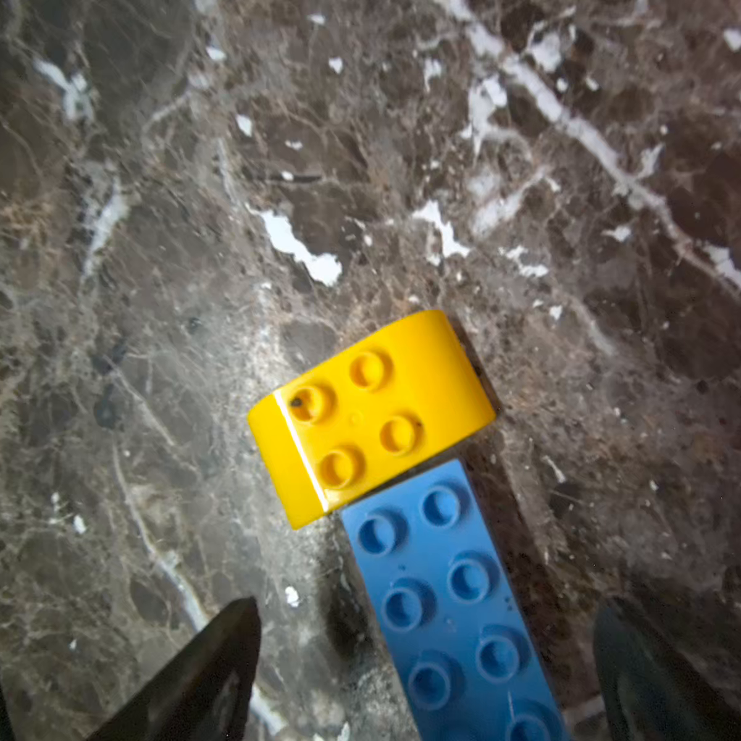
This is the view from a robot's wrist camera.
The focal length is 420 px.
the oblong loose blue brick at (x=451, y=596) fingertip range: 1 cm
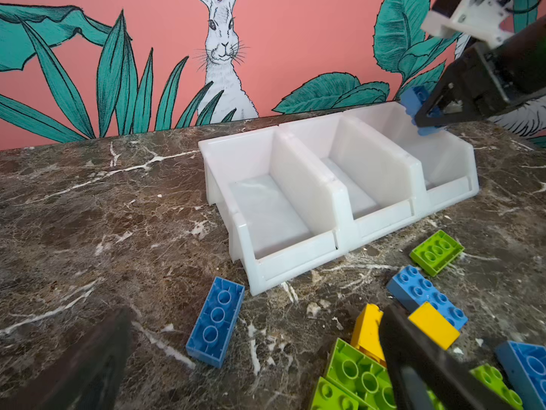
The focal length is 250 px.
the lone blue brick at (x=215, y=321) fingertip range: 15 cm
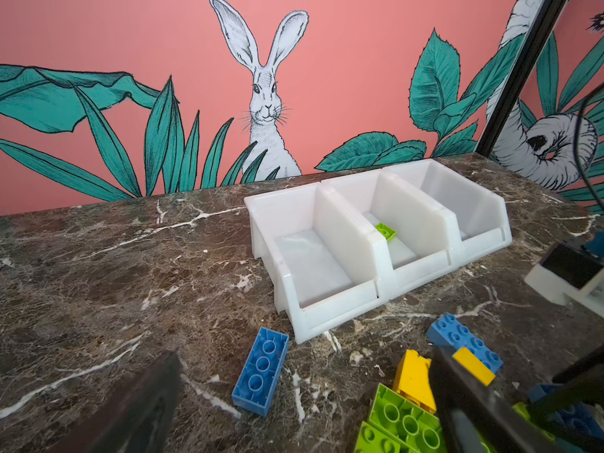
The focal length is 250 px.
the oblong blue brick at (x=260, y=373) fingertip range: 17 cm
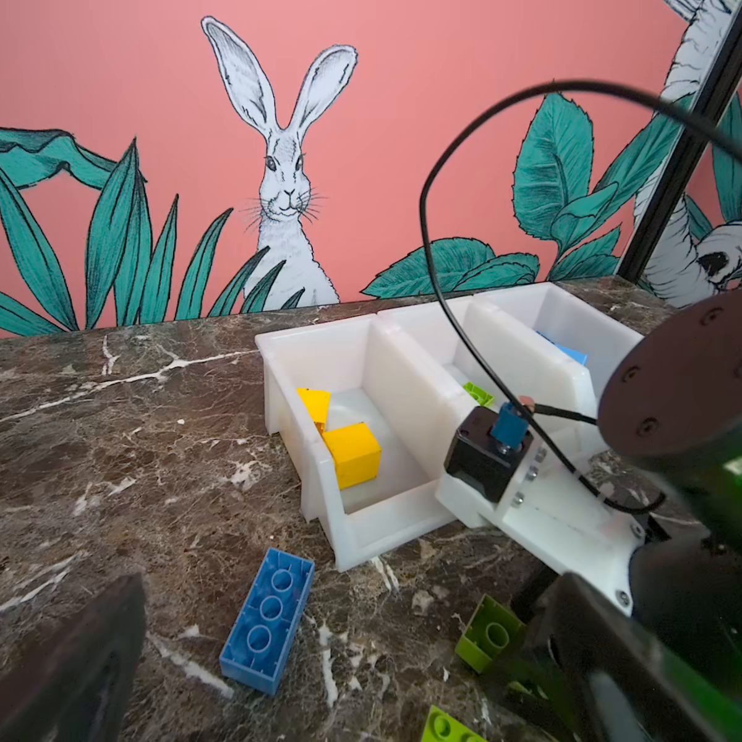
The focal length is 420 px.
the blue brick at (x=267, y=621) fingertip range: 17 cm
